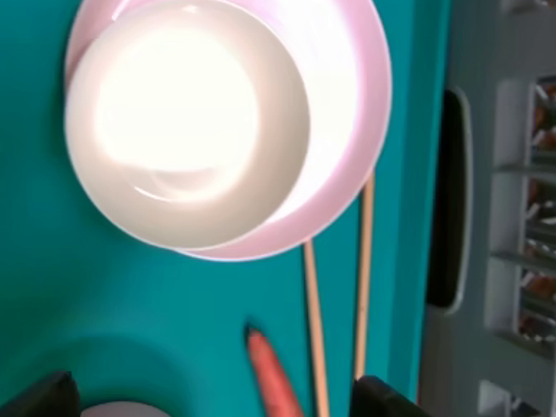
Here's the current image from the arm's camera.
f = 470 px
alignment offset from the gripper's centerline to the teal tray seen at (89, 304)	left 7.5 cm, down 8.9 cm
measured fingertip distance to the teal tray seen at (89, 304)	19.6 cm
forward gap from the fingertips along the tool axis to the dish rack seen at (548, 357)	13.0 cm
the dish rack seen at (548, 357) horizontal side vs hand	right
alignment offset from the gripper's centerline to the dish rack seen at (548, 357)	right 18.6 cm, down 10.6 cm
